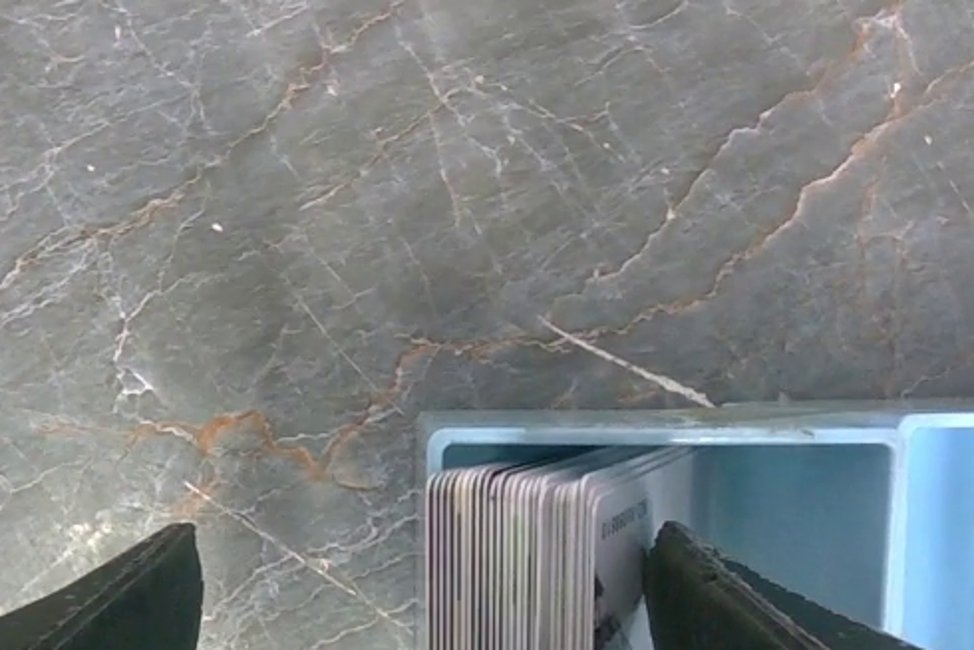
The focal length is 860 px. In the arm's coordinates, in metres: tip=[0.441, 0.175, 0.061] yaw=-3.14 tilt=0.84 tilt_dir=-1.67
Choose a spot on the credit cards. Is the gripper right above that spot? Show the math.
Credit cards: at (527, 641)
Going straight down, the gripper lands at: (421, 540)
Offset right in the picture ≈ 0.014 m
Offset up in the picture ≈ -0.012 m
Picture right, in the arm's axes = (cos(yaw), sin(yaw)) = (cos(-3.14), sin(-3.14)) = (-1.000, -0.002)
Picture up, in the arm's axes = (-sin(yaw), cos(yaw)) = (0.002, -1.000)
Move = offset right × picture right + offset up × picture up = 0.014 × (-1.000, -0.002) + (-0.012) × (0.002, -1.000) = (-0.014, 0.012) m
Target = tip + move = (0.441, 0.175) + (-0.014, 0.012) = (0.427, 0.187) m
Distance to move = √((-0.014)² + 0.012²) = 0.018 m
Lined up (within 0.02 m)? 0.018 < 0.02, so yes
